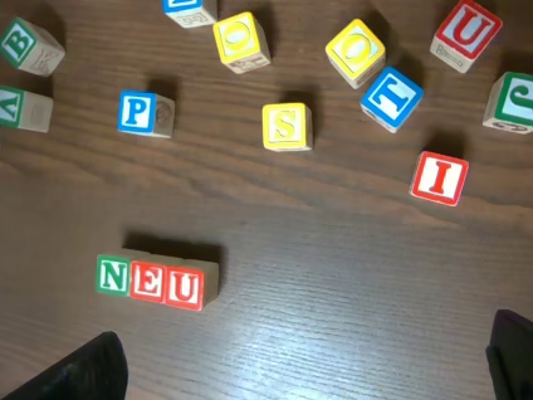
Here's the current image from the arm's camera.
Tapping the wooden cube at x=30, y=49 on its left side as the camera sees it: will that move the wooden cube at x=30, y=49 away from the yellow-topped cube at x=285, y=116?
No

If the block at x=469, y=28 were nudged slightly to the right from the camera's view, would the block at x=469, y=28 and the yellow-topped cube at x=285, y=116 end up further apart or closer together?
Further apart

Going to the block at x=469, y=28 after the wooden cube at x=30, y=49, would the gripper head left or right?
Right

